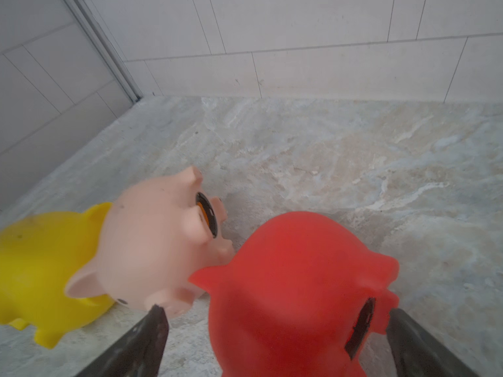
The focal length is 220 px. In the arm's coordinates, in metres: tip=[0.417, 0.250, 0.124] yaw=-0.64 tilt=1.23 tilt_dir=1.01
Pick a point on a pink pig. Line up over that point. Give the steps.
Pink pig: pixel (162, 239)
Where the gripper would land: (306, 363)
Gap right in the picture ≈ -0.092 m
Gap up in the picture ≈ 0.060 m
Picture right, in the arm's axes = (cos(yaw), sin(yaw)) = (cos(-0.64), sin(-0.64)) = (0.802, -0.597)
Picture up, in the arm's axes = (-sin(yaw), cos(yaw)) = (0.597, 0.802)
Move = gap right × picture right + gap up × picture up = -0.092 × (0.802, -0.597) + 0.060 × (0.597, 0.802) = (-0.038, 0.103) m
Target = tip + move = (0.417, 0.250) + (-0.038, 0.103) = (0.379, 0.353) m
Length of the move = √((-0.038)² + 0.103²) = 0.110 m
Already lined up (within 0.02 m)? 0.110 ≥ 0.02, so no
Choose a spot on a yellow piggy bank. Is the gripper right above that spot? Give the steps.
Yellow piggy bank: pixel (26, 262)
Where the gripper would land: (306, 363)
Gap right in the picture ≈ -0.201 m
Gap up in the picture ≈ 0.050 m
Picture right, in the arm's axes = (cos(yaw), sin(yaw)) = (cos(-0.64), sin(-0.64)) = (0.802, -0.597)
Picture up, in the arm's axes = (-sin(yaw), cos(yaw)) = (0.597, 0.802)
Move = gap right × picture right + gap up × picture up = -0.201 × (0.802, -0.597) + 0.050 × (0.597, 0.802) = (-0.131, 0.160) m
Target = tip + move = (0.417, 0.250) + (-0.131, 0.160) = (0.286, 0.410) m
Length of the move = √((-0.131)² + 0.160²) = 0.207 m
Lined up (within 0.02 m)? 0.207 ≥ 0.02, so no
